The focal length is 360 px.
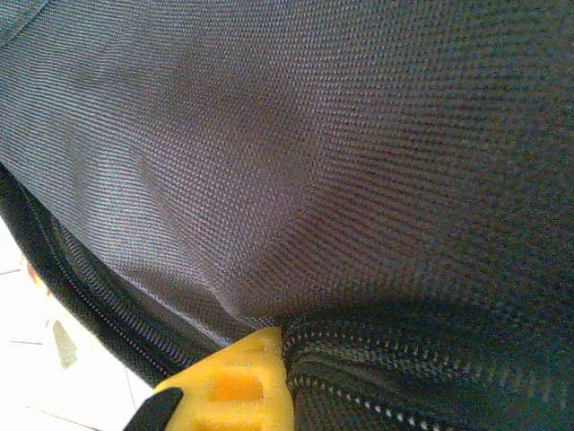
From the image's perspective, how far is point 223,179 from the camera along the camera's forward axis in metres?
0.090

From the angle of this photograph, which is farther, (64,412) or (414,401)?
(64,412)

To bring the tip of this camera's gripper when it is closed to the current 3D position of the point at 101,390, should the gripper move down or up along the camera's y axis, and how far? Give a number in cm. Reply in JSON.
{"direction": "down", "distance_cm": 15.2}

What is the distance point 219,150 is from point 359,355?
5.9 centimetres

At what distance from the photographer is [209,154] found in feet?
0.303

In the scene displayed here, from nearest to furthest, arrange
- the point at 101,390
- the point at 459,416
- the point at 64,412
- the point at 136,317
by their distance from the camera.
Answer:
the point at 459,416
the point at 136,317
the point at 101,390
the point at 64,412

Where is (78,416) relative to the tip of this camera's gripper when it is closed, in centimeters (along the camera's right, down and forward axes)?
(-25.5, 20.4, 33.3)

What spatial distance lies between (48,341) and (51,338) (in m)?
0.013

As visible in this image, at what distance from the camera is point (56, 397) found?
17.83 inches

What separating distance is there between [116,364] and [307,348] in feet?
1.160

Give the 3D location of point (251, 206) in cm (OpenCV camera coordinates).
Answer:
(-0.9, -0.3, 8.8)

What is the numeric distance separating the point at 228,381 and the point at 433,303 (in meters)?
0.043

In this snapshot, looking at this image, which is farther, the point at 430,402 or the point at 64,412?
the point at 64,412

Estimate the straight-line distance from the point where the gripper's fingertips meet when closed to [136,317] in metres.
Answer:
0.074

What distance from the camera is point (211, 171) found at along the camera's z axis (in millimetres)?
92

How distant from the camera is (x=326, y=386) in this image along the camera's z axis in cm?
6.3

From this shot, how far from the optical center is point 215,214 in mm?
91

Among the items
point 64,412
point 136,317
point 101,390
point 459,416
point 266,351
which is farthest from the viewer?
point 64,412

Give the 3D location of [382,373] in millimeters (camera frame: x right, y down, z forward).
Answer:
(18, 29, 66)

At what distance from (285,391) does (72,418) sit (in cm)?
50.9

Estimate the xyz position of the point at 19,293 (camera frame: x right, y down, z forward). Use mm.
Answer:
(-358, 99, 469)

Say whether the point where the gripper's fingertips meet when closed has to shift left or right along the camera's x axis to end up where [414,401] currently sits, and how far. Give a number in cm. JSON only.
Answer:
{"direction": "right", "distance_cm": 1.9}

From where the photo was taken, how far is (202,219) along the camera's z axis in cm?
9.4

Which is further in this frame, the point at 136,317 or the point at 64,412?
the point at 64,412

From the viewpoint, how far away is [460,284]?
2.55 inches

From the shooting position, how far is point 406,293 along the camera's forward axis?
0.228 ft

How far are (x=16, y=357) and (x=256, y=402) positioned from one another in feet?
2.032
